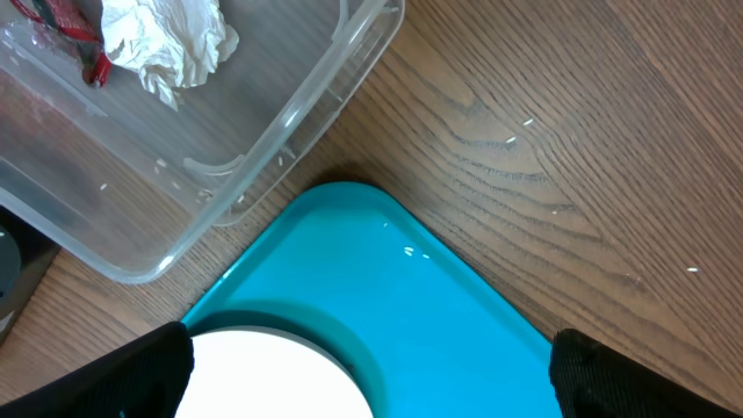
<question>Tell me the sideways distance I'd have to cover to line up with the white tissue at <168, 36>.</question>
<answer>My estimate is 10.2 centimetres to the left.</answer>
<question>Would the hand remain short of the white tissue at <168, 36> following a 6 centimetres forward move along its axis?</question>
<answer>Yes</answer>
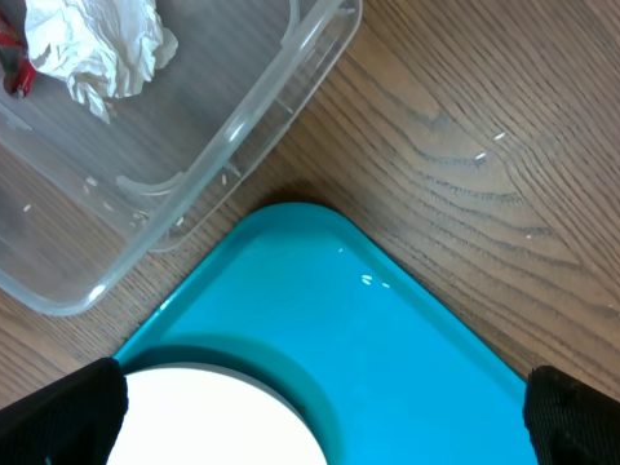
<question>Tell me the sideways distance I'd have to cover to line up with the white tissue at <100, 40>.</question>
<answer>My estimate is 10.2 centimetres to the left.</answer>
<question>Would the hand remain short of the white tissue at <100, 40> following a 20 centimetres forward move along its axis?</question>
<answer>No</answer>
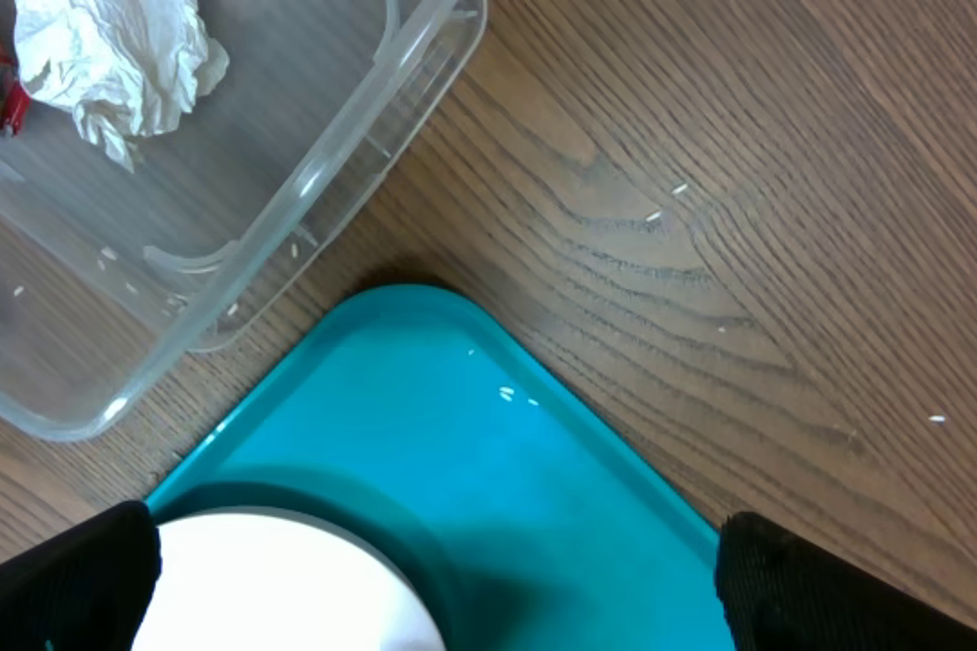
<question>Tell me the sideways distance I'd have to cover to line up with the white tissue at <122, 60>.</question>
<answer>My estimate is 10.2 centimetres to the left.</answer>
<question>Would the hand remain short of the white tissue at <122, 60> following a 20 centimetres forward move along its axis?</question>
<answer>No</answer>
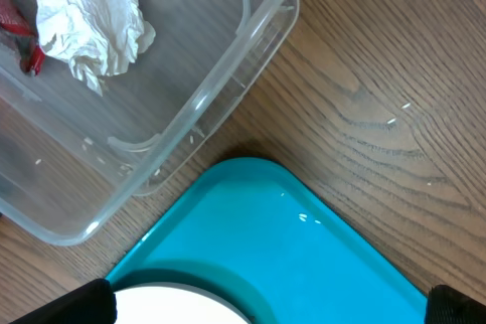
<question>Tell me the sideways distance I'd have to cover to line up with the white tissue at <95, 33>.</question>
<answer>My estimate is 10.2 centimetres to the left.</answer>
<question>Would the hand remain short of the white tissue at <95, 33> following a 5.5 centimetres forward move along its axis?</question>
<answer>Yes</answer>
